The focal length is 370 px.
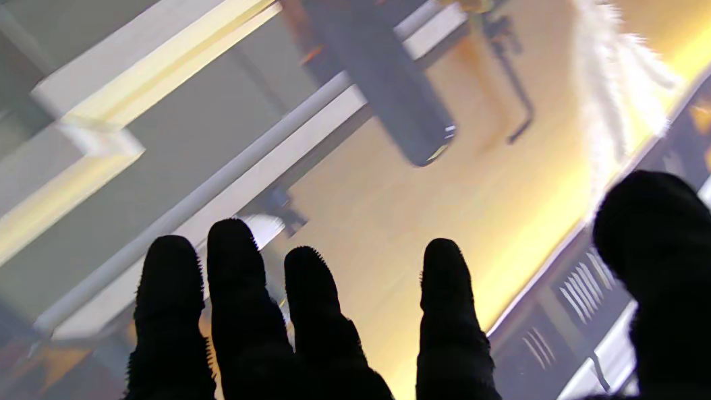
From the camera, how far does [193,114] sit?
372 millimetres

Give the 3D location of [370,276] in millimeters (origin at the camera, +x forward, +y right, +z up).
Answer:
(450, 18, -94)

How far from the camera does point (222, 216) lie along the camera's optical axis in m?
0.387

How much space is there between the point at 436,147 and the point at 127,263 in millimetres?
369

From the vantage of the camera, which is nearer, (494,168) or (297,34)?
(297,34)

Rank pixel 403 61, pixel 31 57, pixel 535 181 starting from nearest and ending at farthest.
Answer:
pixel 31 57 → pixel 403 61 → pixel 535 181

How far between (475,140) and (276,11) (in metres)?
0.287

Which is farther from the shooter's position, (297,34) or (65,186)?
(297,34)

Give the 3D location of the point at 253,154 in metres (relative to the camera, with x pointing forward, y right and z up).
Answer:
(0.394, -0.109, 0.049)

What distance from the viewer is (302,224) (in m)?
0.416

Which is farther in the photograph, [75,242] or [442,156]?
[442,156]

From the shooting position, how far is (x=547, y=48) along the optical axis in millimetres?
524

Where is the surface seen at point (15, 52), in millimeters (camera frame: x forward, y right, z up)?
(319, -301, 130)

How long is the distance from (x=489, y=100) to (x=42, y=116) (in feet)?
1.612

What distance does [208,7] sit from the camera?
37.0 cm

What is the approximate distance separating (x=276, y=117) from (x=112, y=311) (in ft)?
0.843

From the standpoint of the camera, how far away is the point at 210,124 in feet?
1.238

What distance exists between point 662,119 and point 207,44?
72.2 centimetres

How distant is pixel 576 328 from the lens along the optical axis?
23.28 inches

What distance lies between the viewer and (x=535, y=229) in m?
0.540

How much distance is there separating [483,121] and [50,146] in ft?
1.568

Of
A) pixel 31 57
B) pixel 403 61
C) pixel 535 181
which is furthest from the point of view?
pixel 535 181

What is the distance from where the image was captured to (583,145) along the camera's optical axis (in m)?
0.564
